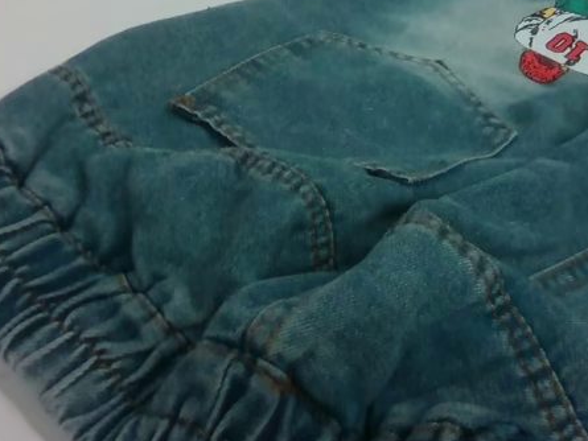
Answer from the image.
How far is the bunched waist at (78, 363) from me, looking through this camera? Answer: 248 mm.
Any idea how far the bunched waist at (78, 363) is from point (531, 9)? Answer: 355 mm.
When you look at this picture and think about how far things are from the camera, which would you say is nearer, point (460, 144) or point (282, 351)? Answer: Point (282, 351).
